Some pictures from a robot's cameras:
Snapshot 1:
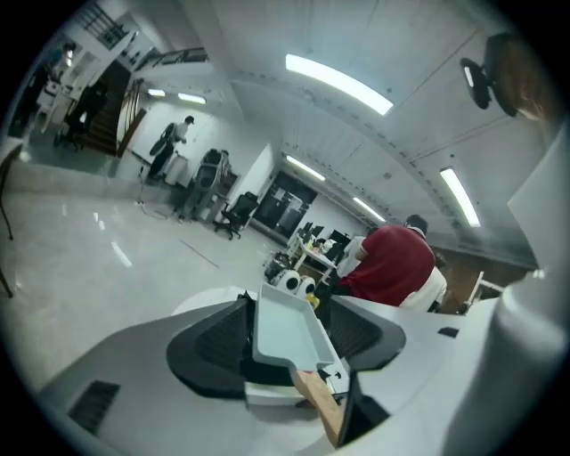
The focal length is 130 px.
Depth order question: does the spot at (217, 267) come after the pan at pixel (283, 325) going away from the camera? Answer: yes
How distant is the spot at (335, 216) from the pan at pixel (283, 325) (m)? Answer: 4.83
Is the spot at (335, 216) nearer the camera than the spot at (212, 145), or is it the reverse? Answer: spot at (212, 145)
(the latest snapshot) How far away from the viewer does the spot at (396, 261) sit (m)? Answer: 0.62
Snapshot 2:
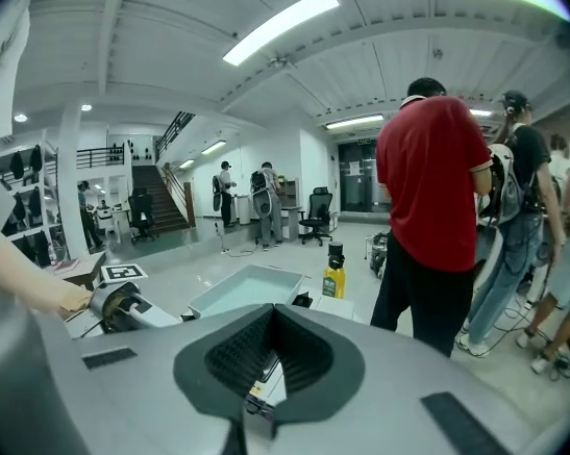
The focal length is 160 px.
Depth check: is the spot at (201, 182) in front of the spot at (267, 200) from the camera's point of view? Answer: no
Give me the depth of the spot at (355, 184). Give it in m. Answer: 4.62
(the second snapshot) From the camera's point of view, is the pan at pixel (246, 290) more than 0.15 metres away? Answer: yes
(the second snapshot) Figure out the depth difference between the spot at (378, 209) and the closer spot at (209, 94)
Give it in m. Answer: 2.44
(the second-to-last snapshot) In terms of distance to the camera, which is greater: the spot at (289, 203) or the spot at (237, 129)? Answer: spot at (289, 203)
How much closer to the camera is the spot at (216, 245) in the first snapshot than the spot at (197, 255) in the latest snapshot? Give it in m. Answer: 0.38
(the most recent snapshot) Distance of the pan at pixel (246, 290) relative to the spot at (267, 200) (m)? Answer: 2.36
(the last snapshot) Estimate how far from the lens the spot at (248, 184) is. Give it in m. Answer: 3.86
